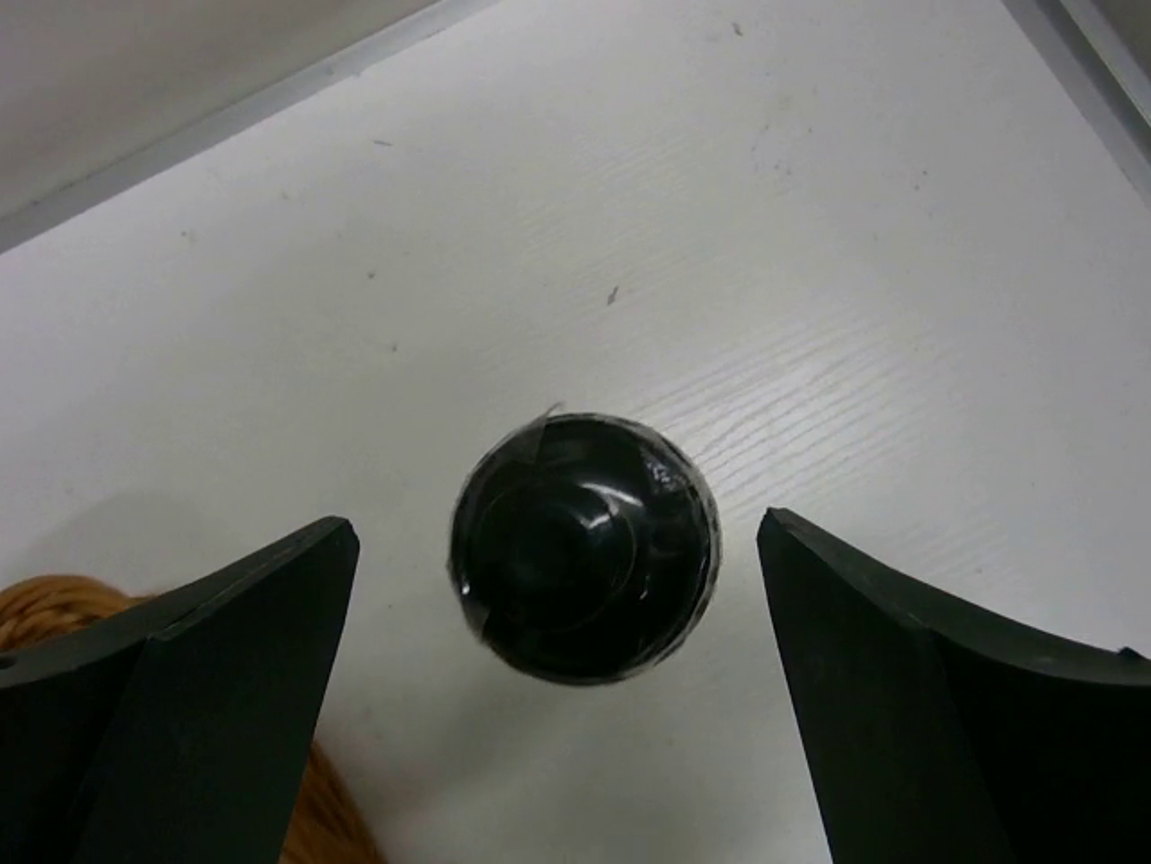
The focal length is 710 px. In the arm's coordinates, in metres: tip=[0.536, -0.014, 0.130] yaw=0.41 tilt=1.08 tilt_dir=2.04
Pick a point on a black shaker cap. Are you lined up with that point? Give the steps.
Black shaker cap: pixel (587, 546)
Going straight down, the gripper lands at: (554, 529)
Offset right in the picture ≈ 0.008 m
Offset up in the picture ≈ -0.005 m
Picture right, in the arm's axes = (cos(yaw), sin(yaw)) = (cos(0.41), sin(0.41)) = (0.917, 0.399)
Picture up, in the arm's axes = (-sin(yaw), cos(yaw)) = (-0.399, 0.917)
Move = offset right × picture right + offset up × picture up = 0.008 × (0.917, 0.399) + (-0.005) × (-0.399, 0.917) = (0.009, -0.001) m
Target = tip + move = (0.536, -0.014) + (0.009, -0.001) = (0.545, -0.015) m
Distance to move = √(0.009² + (-0.001)²) = 0.009 m
Lined up (within 0.02 m)? 0.009 < 0.02, so yes
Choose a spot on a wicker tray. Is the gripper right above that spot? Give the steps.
Wicker tray: pixel (54, 603)
Going straight down, the gripper lands at: (554, 529)
Offset right in the picture ≈ -0.154 m
Offset up in the picture ≈ -0.015 m
Picture right, in the arm's axes = (cos(yaw), sin(yaw)) = (cos(0.41), sin(0.41)) = (0.917, 0.399)
Picture up, in the arm's axes = (-sin(yaw), cos(yaw)) = (-0.399, 0.917)
Move = offset right × picture right + offset up × picture up = -0.154 × (0.917, 0.399) + (-0.015) × (-0.399, 0.917) = (-0.135, -0.075) m
Target = tip + move = (0.536, -0.014) + (-0.135, -0.075) = (0.401, -0.089) m
Distance to move = √((-0.135)² + (-0.075)²) = 0.154 m
Lined up (within 0.02 m)? 0.154 ≥ 0.02, so no
